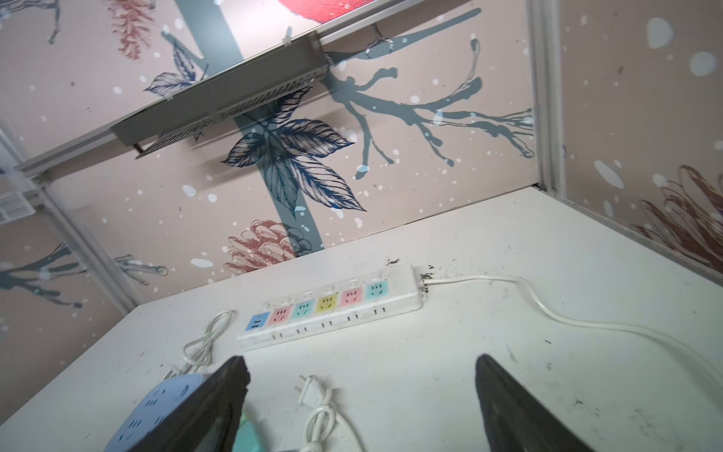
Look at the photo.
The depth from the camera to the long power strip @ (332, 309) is 38.9 centimeters.
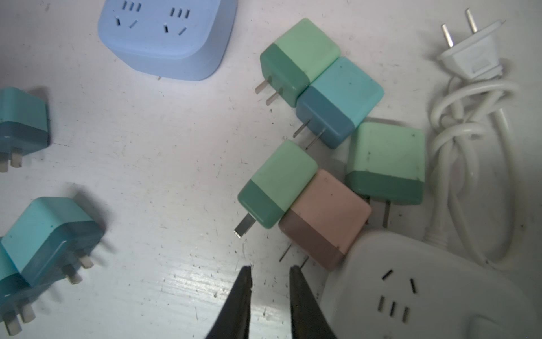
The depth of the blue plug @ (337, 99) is 12.5 centimeters.
